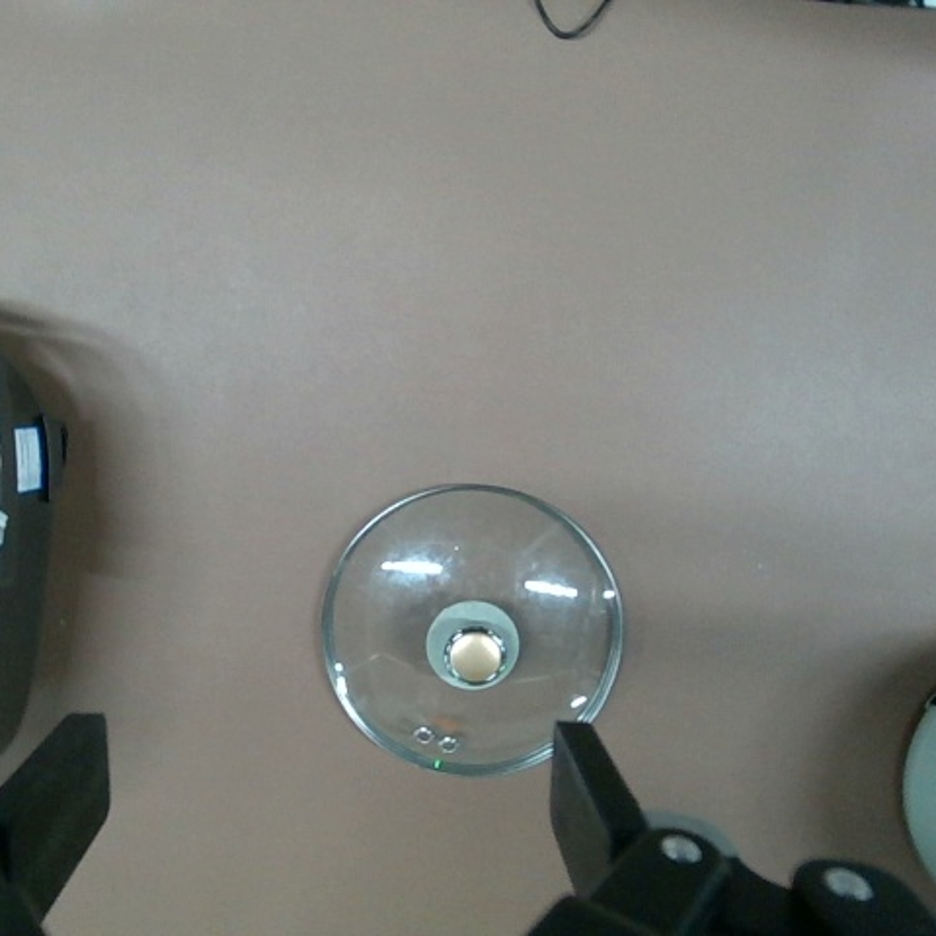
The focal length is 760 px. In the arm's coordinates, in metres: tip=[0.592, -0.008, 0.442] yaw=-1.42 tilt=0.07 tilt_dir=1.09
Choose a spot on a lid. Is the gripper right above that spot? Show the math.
Lid: at (474, 613)
Where the gripper would land: (396, 526)
Error right in the picture ≈ 0.060 m
Error up in the picture ≈ -0.064 m
Picture right, in the arm's axes = (cos(yaw), sin(yaw)) = (cos(-1.42), sin(-1.42)) = (0.150, -0.989)
Picture up, in the arm's axes = (-sin(yaw), cos(yaw)) = (0.989, 0.150)
Move = error right × picture right + error up × picture up = 0.060 × (0.150, -0.989) + (-0.064) × (0.989, 0.150) = (-0.054, -0.069) m
Target = tip + move = (0.592, -0.008) + (-0.054, -0.069) = (0.538, -0.077) m
Length of the move = √((-0.054)² + (-0.069)²) = 0.088 m
Lined up (within 0.02 m)? 0.088 ≥ 0.02, so no
